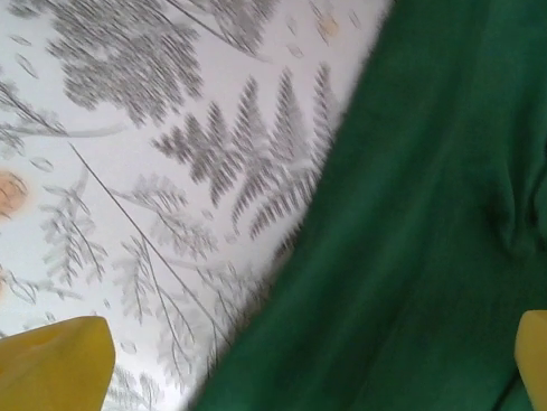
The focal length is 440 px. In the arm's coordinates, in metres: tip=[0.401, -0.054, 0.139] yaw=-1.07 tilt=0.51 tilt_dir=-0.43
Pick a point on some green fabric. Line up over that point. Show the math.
Green fabric: at (489, 192)
Where the gripper would land: (207, 210)
Offset right in the picture ≈ 0.167 m
Offset up in the picture ≈ -0.005 m, after correcting for the viewing angle (in raw pixels, the point is above the landing spot)
Picture right, in the arm's axes = (cos(yaw), sin(yaw)) = (cos(-1.07), sin(-1.07)) = (0.480, -0.877)
Picture up, in the arm's axes = (-sin(yaw), cos(yaw)) = (0.877, 0.480)
Move = offset right * picture right + offset up * picture up = 0.167 * (0.480, -0.877) + (-0.005) * (0.877, 0.480) = (0.076, -0.149) m
New position = tip + move = (0.401, -0.054) + (0.076, -0.149) = (0.477, -0.203) m
Length of the move = sqrt(0.076^2 + (-0.149)^2) = 0.167 m
Already lined up (within 0.02 m)? 0.167 >= 0.02, so no
